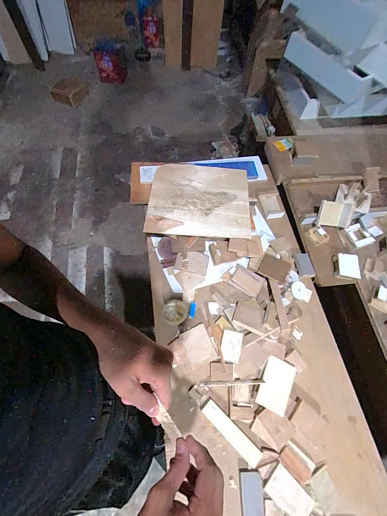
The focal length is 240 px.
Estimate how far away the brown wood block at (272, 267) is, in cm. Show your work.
Edge pixels: (260, 262), (288, 274)
True span ~ 9.9 cm
Span in the image = sqrt((288 - 260)**2 + (274 - 262)**2) = 30 px
Depth = focal length * true span / span in the image = 240 * 9.9 / 30 = 79.2 cm
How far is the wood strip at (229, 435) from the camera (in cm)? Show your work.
Edge pixels: (204, 402), (258, 463)
True span ~ 20.2 cm
Span in the image = sqrt((258 - 204)**2 + (463 - 402)**2) = 81 px
Depth = focal length * true span / span in the image = 240 * 20.2 / 81 = 59.9 cm
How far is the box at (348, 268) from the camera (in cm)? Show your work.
Edge pixels: (333, 266), (360, 266)
True span ~ 8.7 cm
Span in the image = 360 - 333 = 27 px
Depth = focal length * true span / span in the image = 240 * 8.7 / 27 = 77.3 cm
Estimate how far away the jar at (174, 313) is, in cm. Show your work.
Edge pixels: (162, 312), (189, 312)
True span ~ 7.7 cm
Span in the image = 189 - 162 = 27 px
Depth = focal length * true span / span in the image = 240 * 7.7 / 27 = 68.4 cm
